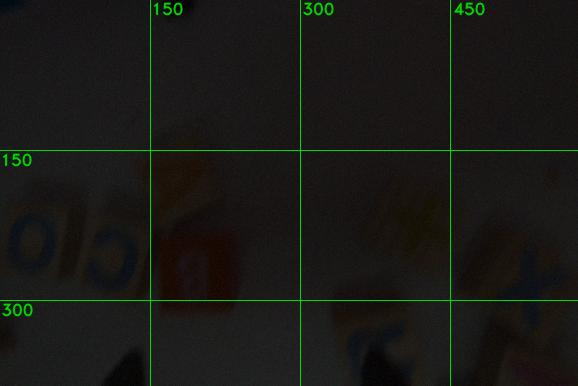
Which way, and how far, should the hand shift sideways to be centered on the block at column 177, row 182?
It's 3.7 cm to the left.
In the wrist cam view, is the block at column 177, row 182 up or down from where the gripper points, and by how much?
It's 1.6 cm up.
